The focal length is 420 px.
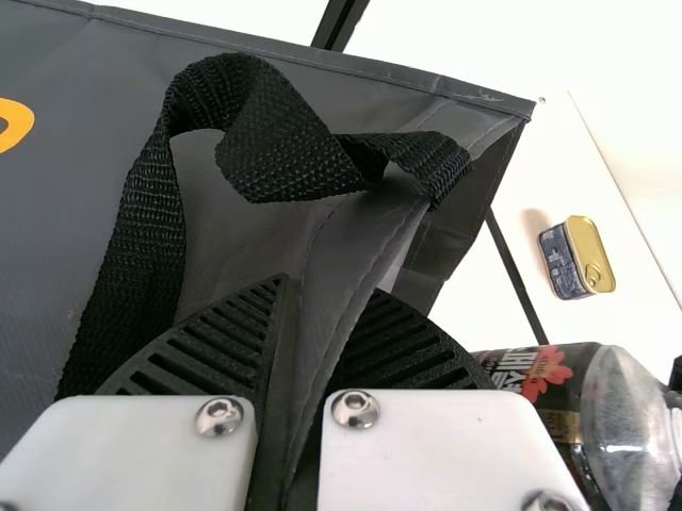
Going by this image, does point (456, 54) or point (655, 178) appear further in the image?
point (655, 178)

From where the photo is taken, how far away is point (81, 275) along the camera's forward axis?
0.570 ft

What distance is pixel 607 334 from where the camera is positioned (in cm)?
53.0

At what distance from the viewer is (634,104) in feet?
2.03

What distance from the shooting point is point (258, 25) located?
0.37 meters

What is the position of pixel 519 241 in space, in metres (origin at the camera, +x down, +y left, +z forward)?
(-0.010, -0.226, 0.525)

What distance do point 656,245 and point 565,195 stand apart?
0.18 meters

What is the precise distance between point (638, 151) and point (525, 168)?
0.20 meters

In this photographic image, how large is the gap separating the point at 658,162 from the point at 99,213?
2.356 ft

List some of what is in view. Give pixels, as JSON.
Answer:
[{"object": "black strap handle", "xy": [277, 160]}]

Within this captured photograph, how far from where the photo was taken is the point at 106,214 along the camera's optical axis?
18.6 centimetres

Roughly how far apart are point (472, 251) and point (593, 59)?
39.3 cm

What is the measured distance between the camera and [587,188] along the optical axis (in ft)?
2.04

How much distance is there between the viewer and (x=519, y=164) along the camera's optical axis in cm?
57.8

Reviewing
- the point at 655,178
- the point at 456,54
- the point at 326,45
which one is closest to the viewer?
the point at 326,45

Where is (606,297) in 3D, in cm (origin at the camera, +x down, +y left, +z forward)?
(6.5, -35.8, 55.4)

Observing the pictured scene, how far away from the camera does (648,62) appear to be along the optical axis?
0.59 meters

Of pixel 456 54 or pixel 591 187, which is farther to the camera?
pixel 591 187
